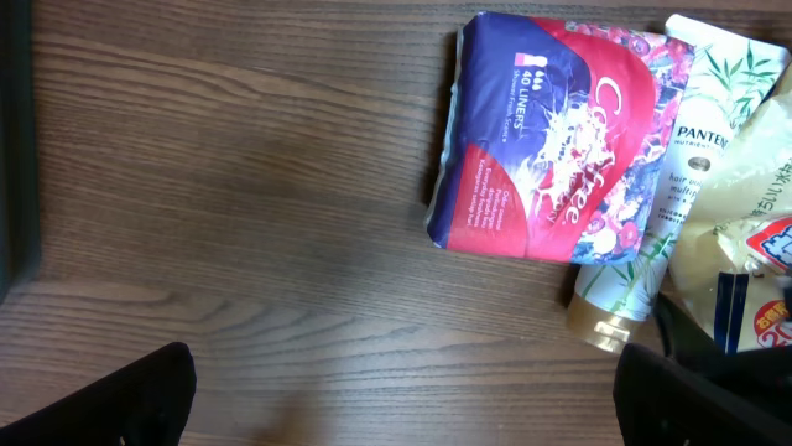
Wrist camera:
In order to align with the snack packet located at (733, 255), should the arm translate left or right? Right.
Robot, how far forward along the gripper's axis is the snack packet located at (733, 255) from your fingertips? 16.8 centimetres.
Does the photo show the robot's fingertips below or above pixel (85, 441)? Above.
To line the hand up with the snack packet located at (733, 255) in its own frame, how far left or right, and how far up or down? Right 23.3 centimetres; down 6.9 centimetres.
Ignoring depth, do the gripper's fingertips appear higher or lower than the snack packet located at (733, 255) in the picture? Lower.
